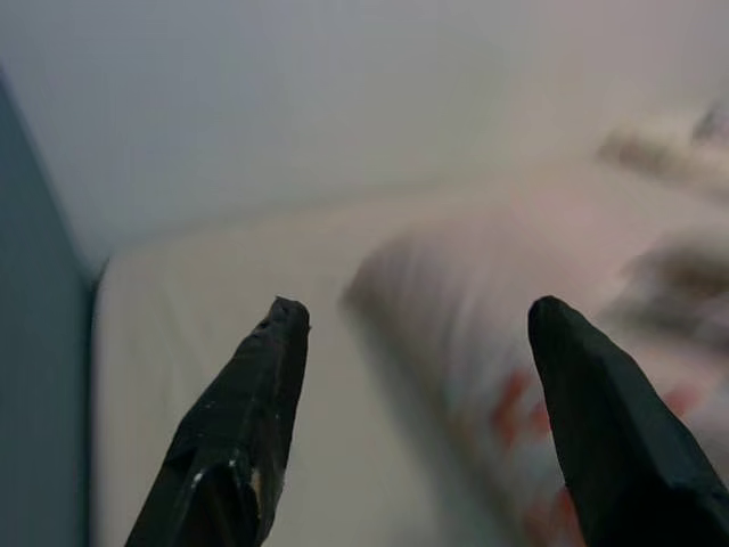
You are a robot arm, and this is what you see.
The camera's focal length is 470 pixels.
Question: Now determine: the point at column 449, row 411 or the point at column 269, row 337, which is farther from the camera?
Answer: The point at column 449, row 411.

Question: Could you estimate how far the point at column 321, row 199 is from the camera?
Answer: Roughly 90.2 cm.

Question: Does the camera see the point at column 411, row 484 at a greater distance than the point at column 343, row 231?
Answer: No.

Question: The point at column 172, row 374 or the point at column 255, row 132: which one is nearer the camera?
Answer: The point at column 172, row 374.

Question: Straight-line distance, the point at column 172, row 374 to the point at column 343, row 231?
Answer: Roughly 40.9 cm.

